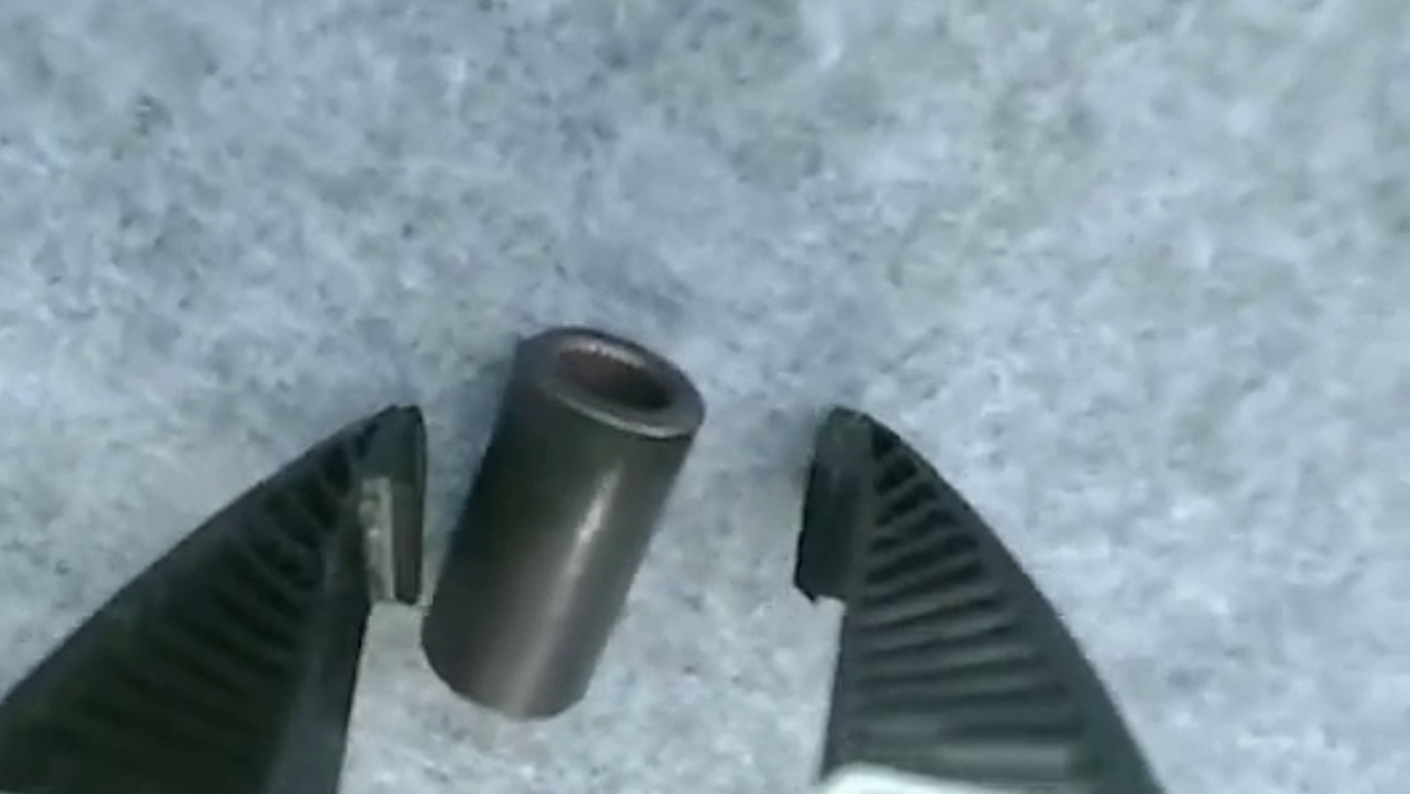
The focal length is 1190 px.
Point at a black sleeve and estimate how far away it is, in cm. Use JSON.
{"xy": [561, 527], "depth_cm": 11.2}
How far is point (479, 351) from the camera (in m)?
0.117
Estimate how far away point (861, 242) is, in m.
0.115
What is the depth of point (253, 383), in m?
0.118
